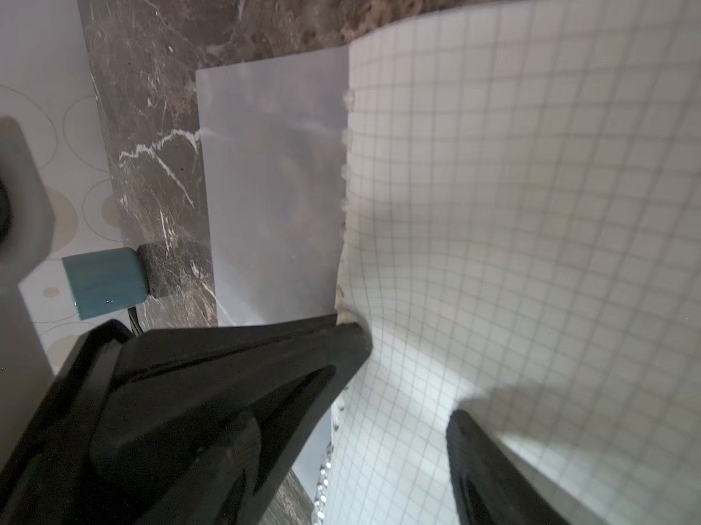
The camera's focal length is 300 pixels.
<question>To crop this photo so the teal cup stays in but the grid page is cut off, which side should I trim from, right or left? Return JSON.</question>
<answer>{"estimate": "right"}</answer>
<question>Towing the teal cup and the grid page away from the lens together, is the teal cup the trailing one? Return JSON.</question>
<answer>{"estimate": "no"}</answer>
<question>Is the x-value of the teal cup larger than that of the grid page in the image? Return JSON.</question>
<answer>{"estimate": "no"}</answer>
